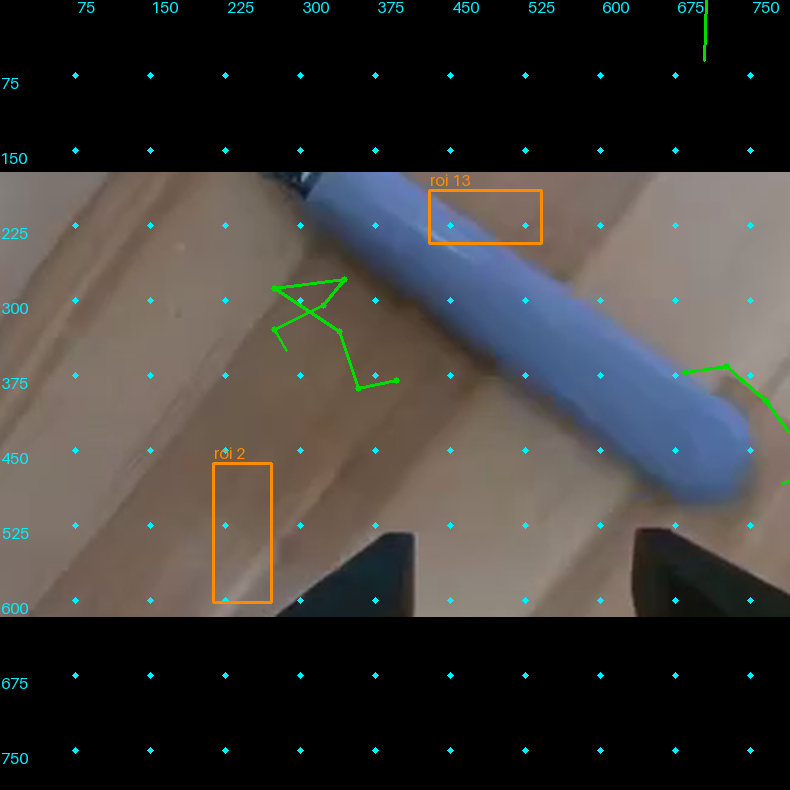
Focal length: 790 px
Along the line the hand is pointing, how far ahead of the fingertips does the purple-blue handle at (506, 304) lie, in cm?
About 2.7cm, forward only.
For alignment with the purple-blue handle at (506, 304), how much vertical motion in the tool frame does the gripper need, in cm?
Should be 3.2cm up.
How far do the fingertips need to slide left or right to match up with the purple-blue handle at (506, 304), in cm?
0.3cm to the left.
